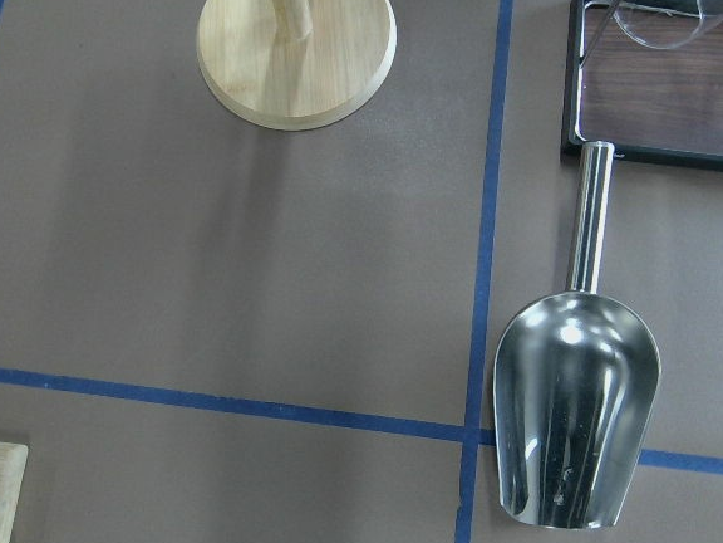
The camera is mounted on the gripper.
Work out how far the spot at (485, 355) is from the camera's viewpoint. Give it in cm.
39.3 cm

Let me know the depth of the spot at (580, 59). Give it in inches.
16.9 in

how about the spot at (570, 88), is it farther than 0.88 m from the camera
no

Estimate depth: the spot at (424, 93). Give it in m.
0.433 m

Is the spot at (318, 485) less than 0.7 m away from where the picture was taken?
yes

